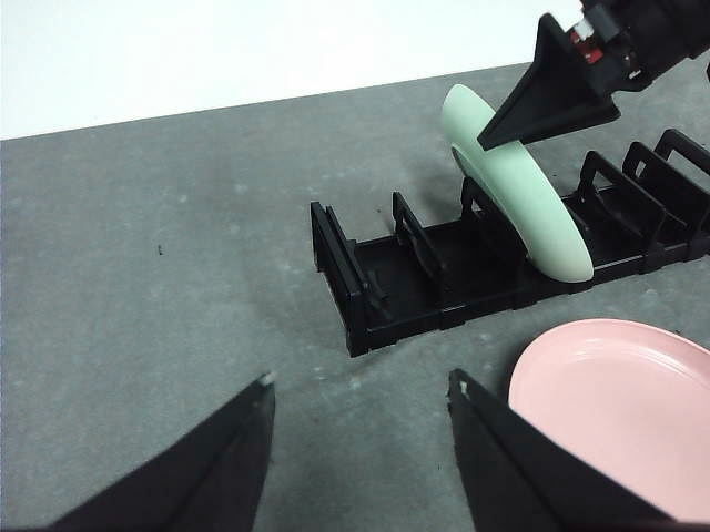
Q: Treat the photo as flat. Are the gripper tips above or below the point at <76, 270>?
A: below
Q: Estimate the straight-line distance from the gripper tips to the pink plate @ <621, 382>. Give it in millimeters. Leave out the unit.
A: 350
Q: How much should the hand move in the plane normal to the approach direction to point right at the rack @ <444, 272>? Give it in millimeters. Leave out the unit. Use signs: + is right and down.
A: 65, 77
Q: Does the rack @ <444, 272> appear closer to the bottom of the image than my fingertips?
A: no
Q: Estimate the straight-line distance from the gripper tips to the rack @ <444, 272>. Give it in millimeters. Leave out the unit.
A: 296
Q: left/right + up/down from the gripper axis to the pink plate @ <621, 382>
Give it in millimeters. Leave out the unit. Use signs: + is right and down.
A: 204, 156
